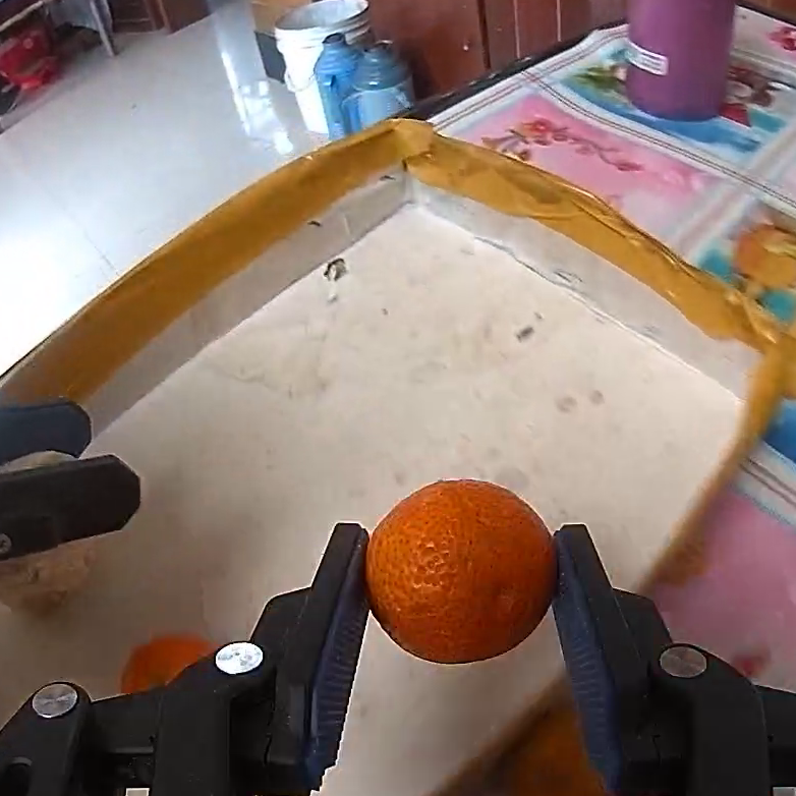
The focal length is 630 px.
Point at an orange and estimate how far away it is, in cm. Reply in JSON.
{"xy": [460, 561], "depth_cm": 10.2}
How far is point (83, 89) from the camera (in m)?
2.614
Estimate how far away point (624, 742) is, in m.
0.067
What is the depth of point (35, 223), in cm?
181.3
